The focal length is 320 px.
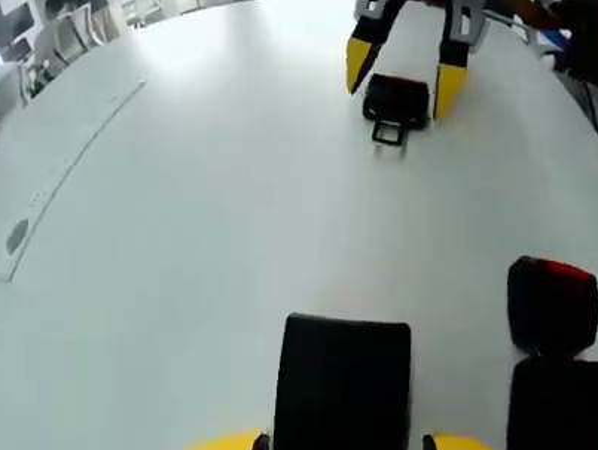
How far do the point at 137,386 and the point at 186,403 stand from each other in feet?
0.103

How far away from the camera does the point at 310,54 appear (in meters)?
0.313

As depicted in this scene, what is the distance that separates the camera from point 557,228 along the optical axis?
0.159 meters

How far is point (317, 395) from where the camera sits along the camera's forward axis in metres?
0.091

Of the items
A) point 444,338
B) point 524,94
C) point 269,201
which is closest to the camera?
point 444,338

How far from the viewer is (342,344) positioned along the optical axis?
10.2cm

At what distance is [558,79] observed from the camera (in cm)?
29.7

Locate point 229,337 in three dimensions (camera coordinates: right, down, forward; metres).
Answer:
(-0.035, 0.053, 0.144)

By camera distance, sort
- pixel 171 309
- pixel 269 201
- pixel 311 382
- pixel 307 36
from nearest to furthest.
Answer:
pixel 311 382 → pixel 171 309 → pixel 269 201 → pixel 307 36

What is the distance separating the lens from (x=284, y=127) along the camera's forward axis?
0.232m

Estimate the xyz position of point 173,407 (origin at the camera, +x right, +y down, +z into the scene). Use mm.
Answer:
(-64, 84, 125)

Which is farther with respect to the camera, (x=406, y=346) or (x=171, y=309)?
(x=171, y=309)

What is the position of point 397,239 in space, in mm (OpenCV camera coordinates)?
(53, 7, 165)

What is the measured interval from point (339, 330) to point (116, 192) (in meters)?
0.206

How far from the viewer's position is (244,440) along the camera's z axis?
0.087 m

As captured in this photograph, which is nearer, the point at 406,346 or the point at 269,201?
the point at 406,346

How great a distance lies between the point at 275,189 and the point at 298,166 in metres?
0.024

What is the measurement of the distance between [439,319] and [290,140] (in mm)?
155

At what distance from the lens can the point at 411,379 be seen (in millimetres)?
122

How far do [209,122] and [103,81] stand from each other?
317 millimetres

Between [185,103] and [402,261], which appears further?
[185,103]

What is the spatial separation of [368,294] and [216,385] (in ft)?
0.282

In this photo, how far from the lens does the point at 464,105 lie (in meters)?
0.240
